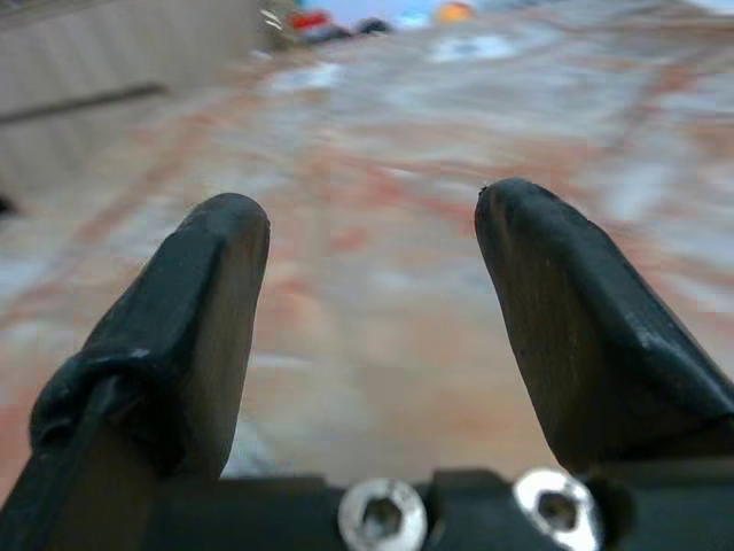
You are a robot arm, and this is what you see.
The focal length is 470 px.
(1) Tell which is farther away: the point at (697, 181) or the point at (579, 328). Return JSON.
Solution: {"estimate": "point at (697, 181)"}
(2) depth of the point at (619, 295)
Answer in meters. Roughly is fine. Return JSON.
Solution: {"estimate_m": 0.06}
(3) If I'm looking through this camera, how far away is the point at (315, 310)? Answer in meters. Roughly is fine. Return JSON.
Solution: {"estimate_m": 0.25}
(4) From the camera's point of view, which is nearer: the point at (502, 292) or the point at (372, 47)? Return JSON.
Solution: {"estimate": "point at (502, 292)"}
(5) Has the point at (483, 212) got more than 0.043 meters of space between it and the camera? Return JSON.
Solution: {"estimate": true}
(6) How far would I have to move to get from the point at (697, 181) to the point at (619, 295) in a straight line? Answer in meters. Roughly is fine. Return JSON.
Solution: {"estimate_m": 0.29}
